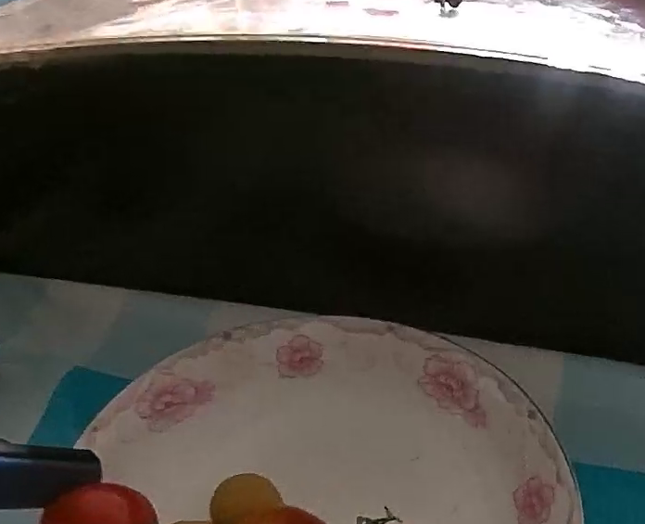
Question: What depth would a depth sensor at the camera report for the surface at (8, 506)?
Answer: The camera is 16.2 centimeters from the surface at (8, 506).

Question: How far is the surface at (409, 338) from where the picture was taken?
Answer: About 27.1 centimeters from the camera.

Question: Nearer to camera: the surface at (370, 166), or the surface at (15, 25)?
Answer: That would be the surface at (370, 166).

Question: the depth at the surface at (480, 259)?
Answer: Close to 27.1 centimeters.

Question: i need the depth for the surface at (542, 220)
Answer: Looks like 24.9 centimeters.

Question: Tell me how far it is between the surface at (370, 166) and the surface at (480, 259).
Answer: ~5.8 centimeters

